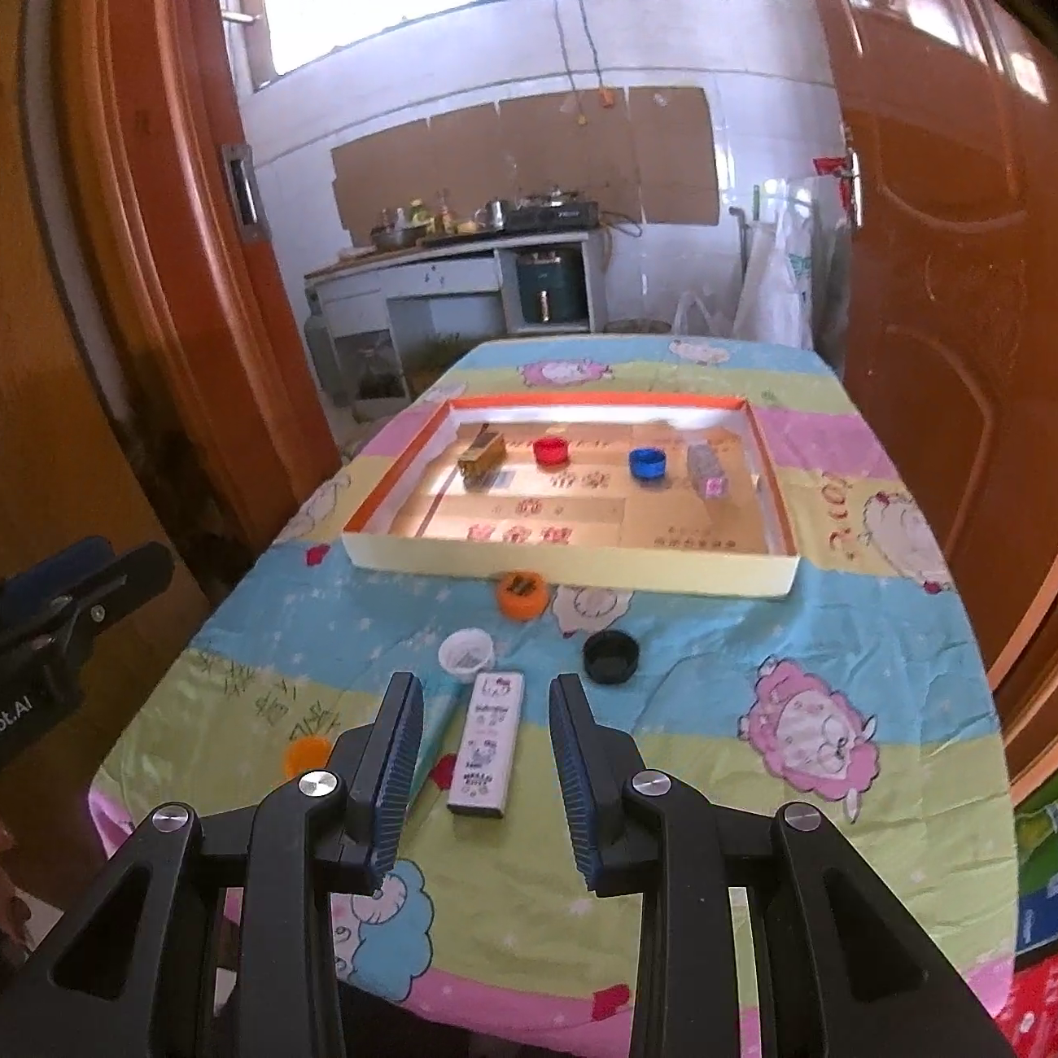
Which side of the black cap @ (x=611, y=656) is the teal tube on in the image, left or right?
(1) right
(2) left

(2)

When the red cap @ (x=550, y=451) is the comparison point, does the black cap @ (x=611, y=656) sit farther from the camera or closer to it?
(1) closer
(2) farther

(1)

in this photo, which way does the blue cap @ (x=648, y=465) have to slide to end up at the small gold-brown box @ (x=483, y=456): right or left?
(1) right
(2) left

(2)

